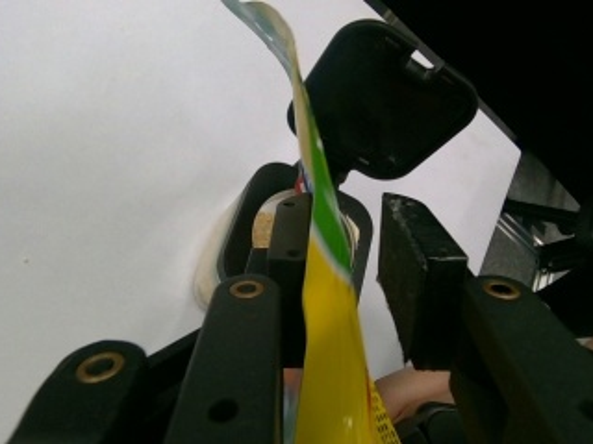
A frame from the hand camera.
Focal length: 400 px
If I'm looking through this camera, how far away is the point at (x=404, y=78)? It's roughly 0.172 m from the lens.
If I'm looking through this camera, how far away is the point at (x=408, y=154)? It's roughly 0.204 m from the lens.
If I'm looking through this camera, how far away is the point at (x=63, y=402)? It's roughly 0.053 m from the lens.
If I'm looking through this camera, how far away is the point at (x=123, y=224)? It's roughly 0.249 m from the lens.
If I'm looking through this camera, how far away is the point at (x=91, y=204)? It's roughly 0.245 m from the lens.
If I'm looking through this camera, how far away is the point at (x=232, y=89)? It's roughly 0.309 m from the lens.
